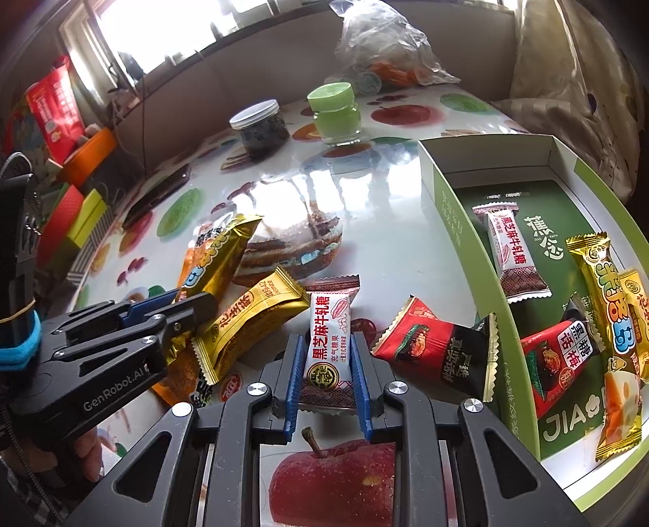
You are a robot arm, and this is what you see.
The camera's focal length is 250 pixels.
[request] Estimate how far from the lens the white nougat candy located at column 329, row 337 is. Report lengths in meters. Round it. Return JSON.
[reply] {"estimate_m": 0.11}
[request] If I'm looking through this camera, how far away is the green box located at column 467, row 226 in meters? Round it. Return JSON.
[reply] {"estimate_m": 0.11}
[request] Depth of pixel column 383, row 292 from the viewer in meters? Round it. Return JSON.
[reply] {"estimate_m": 0.14}
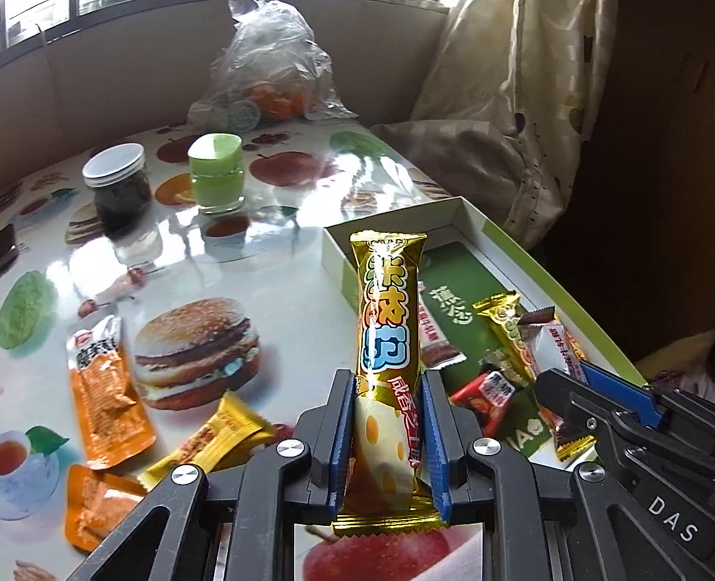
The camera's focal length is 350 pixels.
[request] Estimate how far from the lens the long gold snack bar located at column 389, row 319 is. Report lengths in meters. Round it. Return JSON.
[reply] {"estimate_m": 0.12}
[request] If I'm looking through this camera, how far away is pixel column 580, row 241 in meters? Round it. Return JSON.
[reply] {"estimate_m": 0.82}
[request] Depth of the fruit-and-burger-print tablecloth located at column 273, row 279 from the viewer in meters? Round it. Return JSON.
[reply] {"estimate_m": 0.27}
